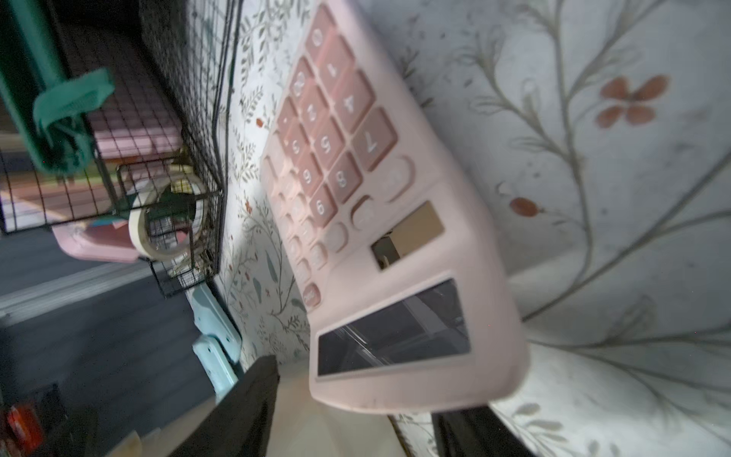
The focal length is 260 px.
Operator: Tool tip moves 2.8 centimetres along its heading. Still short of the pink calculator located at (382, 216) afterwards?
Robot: No.
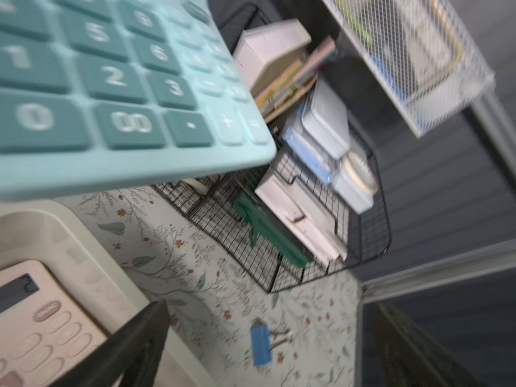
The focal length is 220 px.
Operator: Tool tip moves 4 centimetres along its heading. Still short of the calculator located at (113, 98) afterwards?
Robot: No.
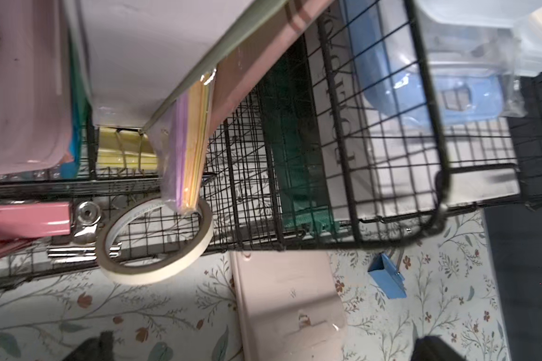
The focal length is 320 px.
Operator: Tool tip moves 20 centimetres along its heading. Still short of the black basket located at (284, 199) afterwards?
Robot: No.
